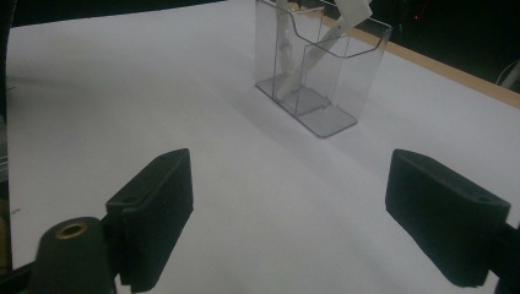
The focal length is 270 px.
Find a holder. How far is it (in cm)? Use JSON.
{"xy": [317, 71], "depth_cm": 23.4}
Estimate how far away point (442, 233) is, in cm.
6.8
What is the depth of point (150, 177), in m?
0.07
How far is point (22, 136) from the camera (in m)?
0.25
